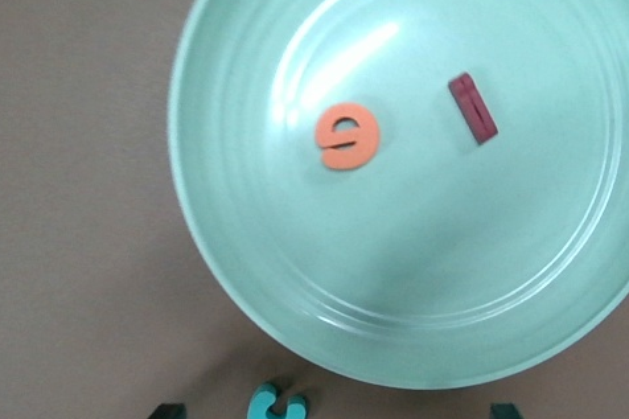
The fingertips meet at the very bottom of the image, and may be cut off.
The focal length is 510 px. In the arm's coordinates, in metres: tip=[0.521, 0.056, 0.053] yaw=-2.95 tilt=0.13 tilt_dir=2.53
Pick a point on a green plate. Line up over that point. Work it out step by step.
Green plate: pixel (448, 262)
Spot straight below the gripper: (336, 367)
Gap right in the image ~ 0.049 m
Gap up in the image ~ 0.033 m
Image right, in the arm's axes = (cos(yaw), sin(yaw)) = (cos(-2.95), sin(-2.95)) = (-0.982, -0.190)
Image up, in the arm's axes = (-sin(yaw), cos(yaw)) = (0.190, -0.982)
Move = gap right * image right + gap up * image up = 0.049 * (-0.982, -0.190) + 0.033 * (0.190, -0.982) = (-0.042, -0.042) m
Goal = tip + move = (0.521, 0.056) + (-0.042, -0.042) = (0.479, 0.014) m
Distance to move = sqrt((-0.042)**2 + (-0.042)**2) = 0.059 m
Lined up already (within 0.02 m)? 0.059 >= 0.02, so no
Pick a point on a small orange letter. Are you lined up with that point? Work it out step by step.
Small orange letter: pixel (348, 148)
Spot straight below the gripper: (336, 367)
Gap right in the image ~ 0.008 m
Gap up in the image ~ 0.082 m
Image right, in the arm's axes = (cos(yaw), sin(yaw)) = (cos(-2.95), sin(-2.95)) = (-0.982, -0.190)
Image up, in the arm's axes = (-sin(yaw), cos(yaw)) = (0.190, -0.982)
Move = gap right * image right + gap up * image up = 0.008 * (-0.982, -0.190) + 0.082 * (0.190, -0.982) = (0.008, -0.082) m
Goal = tip + move = (0.521, 0.056) + (0.008, -0.082) = (0.529, -0.026) m
Distance to move = sqrt(0.008**2 + (-0.082)**2) = 0.082 m
Lined up (within 0.02 m)? 0.082 >= 0.02, so no
